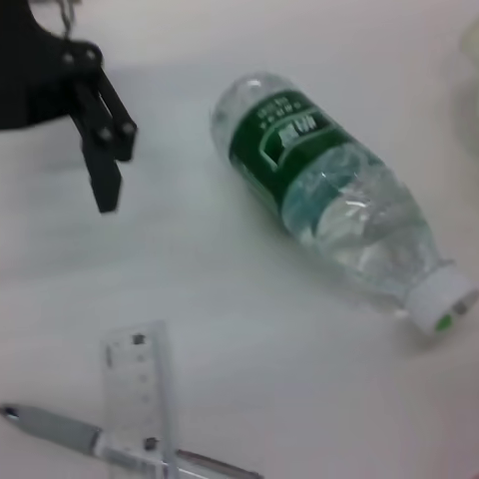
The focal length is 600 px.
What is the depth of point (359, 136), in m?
0.396
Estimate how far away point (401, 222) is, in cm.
29.1
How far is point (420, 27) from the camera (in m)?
0.463
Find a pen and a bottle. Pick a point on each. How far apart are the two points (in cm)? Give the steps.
Pen: at (69, 433), depth ≈ 28.0 cm
Bottle: at (331, 192), depth ≈ 30.0 cm
Difference across the image ≈ 16.8 cm
Depth difference = 30.0 - 28.0 = 2.0 cm
Total distance = sqrt(difference across the image^2 + depth difference^2) = sqrt(16.8^2 + 2.0^2) = 16.9 cm
